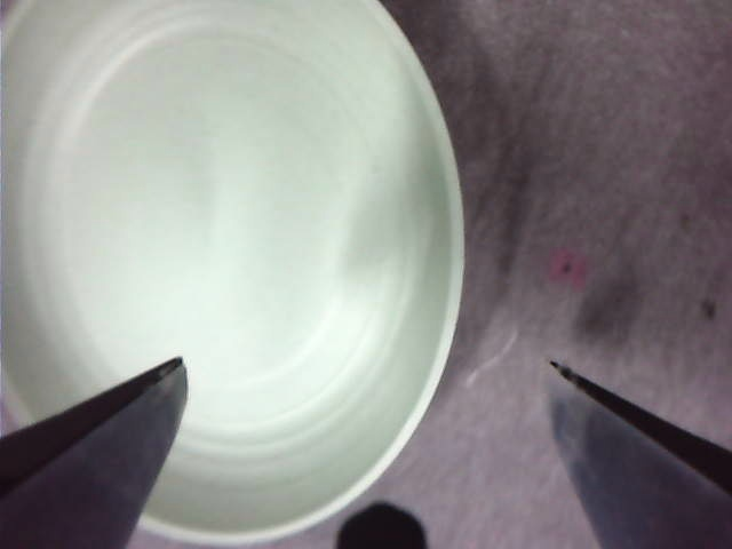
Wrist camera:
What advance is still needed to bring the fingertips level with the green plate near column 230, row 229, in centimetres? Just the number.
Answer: 7.0
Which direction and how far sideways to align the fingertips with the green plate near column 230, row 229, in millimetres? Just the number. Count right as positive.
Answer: -54
